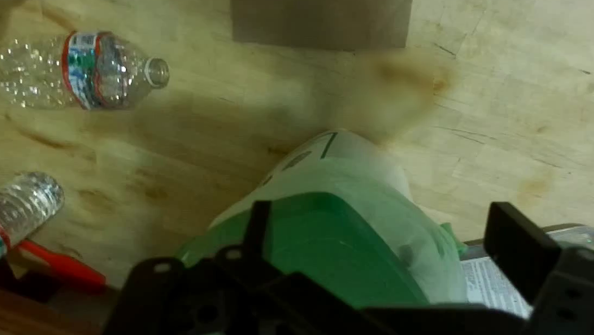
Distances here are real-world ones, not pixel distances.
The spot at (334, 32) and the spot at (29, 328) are 0.492 metres apart.
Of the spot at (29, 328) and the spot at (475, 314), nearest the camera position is the spot at (475, 314).
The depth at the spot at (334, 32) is 0.375 metres.
